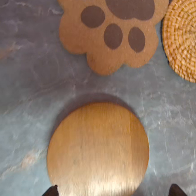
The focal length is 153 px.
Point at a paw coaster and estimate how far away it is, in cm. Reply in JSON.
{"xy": [109, 49], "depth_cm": 16.1}
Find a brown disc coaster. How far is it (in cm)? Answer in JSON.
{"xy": [97, 151], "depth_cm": 16.3}
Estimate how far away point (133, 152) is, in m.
0.172
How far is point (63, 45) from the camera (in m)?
0.150
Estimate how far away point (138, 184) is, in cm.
17.7
